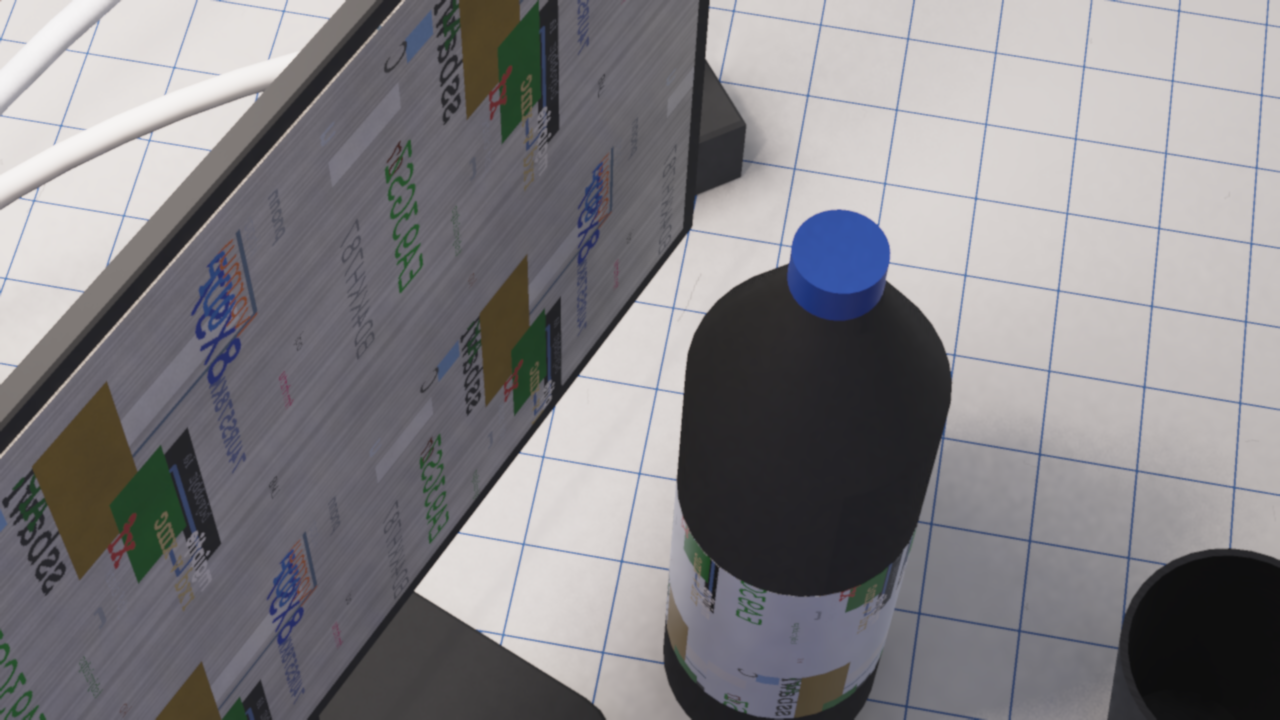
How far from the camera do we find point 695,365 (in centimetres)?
80.8

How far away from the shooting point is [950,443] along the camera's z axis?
41.97 inches

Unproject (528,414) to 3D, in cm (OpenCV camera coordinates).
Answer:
(-4.2, 2.0, 92.5)

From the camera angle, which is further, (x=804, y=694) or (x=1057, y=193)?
(x=1057, y=193)

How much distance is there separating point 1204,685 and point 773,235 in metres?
0.277

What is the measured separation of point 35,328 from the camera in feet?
3.555

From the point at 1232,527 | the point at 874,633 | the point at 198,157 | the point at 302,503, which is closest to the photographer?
the point at 302,503

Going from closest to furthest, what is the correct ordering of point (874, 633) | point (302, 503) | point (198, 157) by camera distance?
point (302, 503)
point (874, 633)
point (198, 157)

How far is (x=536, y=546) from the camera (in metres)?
1.037

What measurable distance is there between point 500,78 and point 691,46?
0.158m

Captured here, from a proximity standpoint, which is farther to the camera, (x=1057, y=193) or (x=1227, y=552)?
(x=1057, y=193)

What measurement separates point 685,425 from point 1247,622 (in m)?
0.269

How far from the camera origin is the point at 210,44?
1161 millimetres

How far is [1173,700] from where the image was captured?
39.59 inches

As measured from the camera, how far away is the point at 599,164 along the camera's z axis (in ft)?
2.787

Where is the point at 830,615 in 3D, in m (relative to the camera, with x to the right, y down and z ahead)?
(0.067, 0.090, 0.877)

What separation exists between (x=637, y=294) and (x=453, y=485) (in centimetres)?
12.9

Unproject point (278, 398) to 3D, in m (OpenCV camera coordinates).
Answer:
(-0.103, 0.011, 0.704)

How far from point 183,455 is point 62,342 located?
0.301ft

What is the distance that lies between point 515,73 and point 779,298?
4.28 inches

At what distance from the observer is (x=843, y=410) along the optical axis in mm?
774

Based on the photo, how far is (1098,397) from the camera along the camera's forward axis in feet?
3.539

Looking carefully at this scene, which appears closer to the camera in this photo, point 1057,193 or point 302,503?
point 302,503
